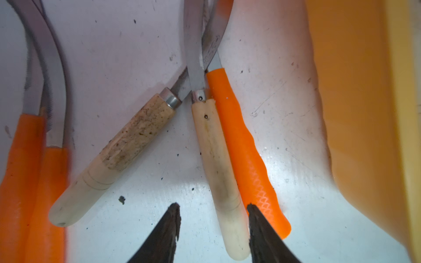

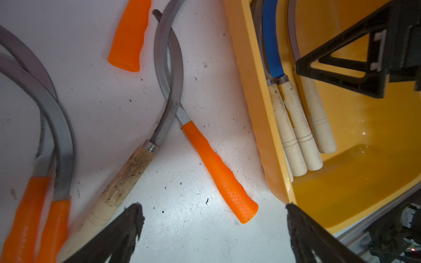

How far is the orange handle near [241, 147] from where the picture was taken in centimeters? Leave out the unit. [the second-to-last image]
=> 12.4
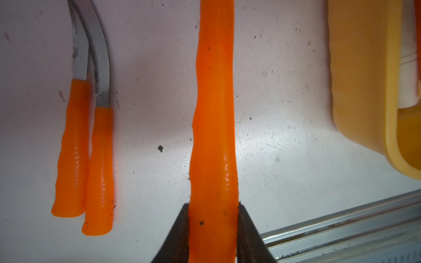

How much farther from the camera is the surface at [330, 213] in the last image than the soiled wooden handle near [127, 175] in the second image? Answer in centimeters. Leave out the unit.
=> 5.2
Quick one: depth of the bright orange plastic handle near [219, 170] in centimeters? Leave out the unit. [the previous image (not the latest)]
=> 19.0
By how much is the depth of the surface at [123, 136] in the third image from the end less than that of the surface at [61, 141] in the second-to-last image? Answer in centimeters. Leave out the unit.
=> 4.6
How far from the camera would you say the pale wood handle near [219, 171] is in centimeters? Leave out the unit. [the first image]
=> 11.4
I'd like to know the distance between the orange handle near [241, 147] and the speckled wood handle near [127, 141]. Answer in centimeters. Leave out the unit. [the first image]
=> 9.1
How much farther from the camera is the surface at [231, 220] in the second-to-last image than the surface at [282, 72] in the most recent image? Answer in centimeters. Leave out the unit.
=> 4.4
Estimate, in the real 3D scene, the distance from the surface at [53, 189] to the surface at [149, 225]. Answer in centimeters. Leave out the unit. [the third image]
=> 12.1
